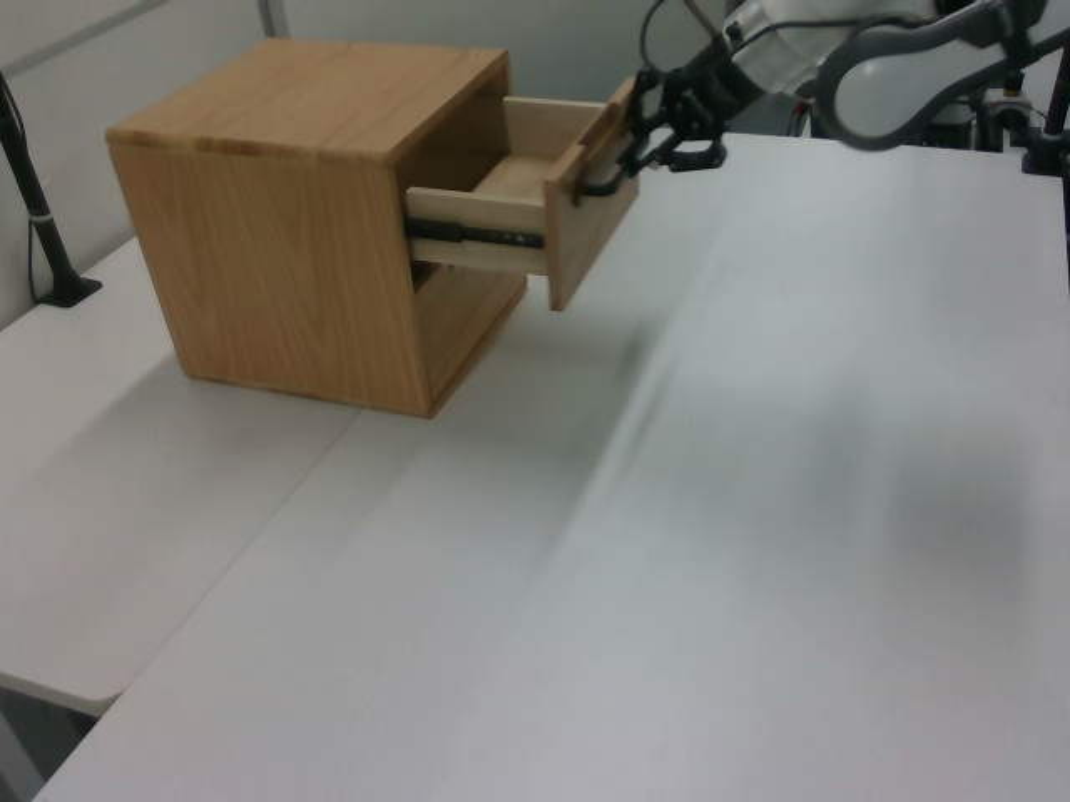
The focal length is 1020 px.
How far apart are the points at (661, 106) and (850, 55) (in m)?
0.239
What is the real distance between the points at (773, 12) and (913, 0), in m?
0.121
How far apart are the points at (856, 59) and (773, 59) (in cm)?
11.6
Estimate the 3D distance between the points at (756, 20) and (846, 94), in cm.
14.0
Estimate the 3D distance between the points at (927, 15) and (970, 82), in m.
0.111
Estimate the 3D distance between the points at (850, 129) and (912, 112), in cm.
5.1
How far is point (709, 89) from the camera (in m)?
1.000
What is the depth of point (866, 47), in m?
0.850
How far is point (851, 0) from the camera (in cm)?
90.1
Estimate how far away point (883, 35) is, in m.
0.859
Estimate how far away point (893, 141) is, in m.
0.878
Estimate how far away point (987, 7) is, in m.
0.806
